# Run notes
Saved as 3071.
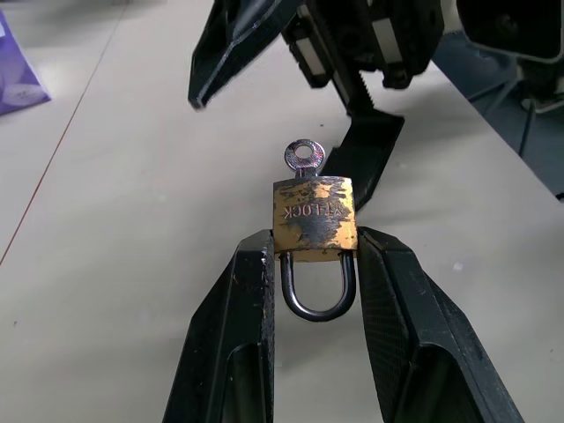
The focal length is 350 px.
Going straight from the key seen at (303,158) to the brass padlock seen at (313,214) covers 22 mm.
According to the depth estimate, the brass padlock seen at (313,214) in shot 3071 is 97 mm from the camera.
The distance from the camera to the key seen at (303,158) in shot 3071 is 110 mm.
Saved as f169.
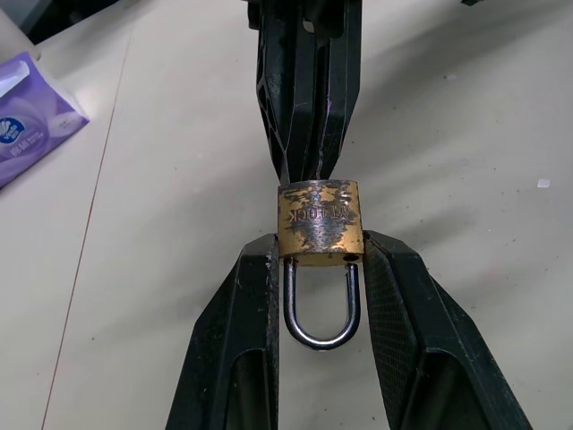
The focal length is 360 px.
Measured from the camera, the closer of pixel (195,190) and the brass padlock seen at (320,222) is the brass padlock seen at (320,222).
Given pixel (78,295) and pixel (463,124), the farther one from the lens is pixel (78,295).
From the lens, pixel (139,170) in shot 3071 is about 274 mm away.
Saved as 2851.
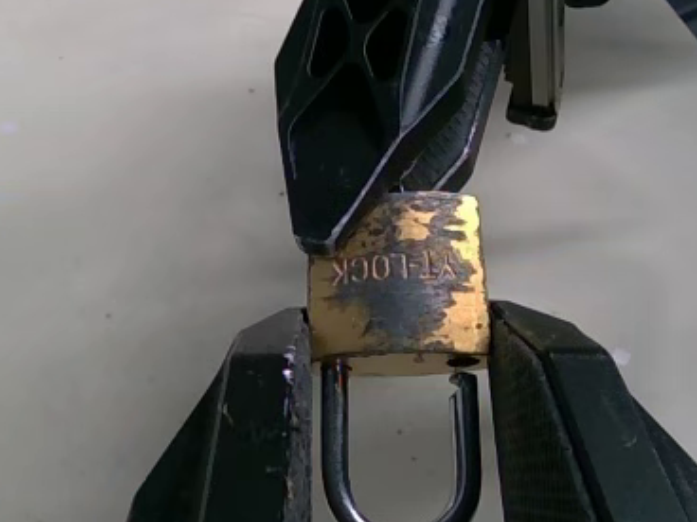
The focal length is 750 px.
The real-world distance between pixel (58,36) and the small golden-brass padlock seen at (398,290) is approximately 248 mm.
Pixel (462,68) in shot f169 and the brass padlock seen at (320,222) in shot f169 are 182 mm apart.
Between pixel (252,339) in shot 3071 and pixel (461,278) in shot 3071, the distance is 173 mm.
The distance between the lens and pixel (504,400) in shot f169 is 54 mm.
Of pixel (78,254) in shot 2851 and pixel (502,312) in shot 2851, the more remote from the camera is pixel (78,254) in shot 2851.
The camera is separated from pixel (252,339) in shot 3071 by 60 mm.
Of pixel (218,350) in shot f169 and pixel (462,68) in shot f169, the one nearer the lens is pixel (218,350) in shot f169.
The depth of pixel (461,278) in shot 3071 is 195 mm.
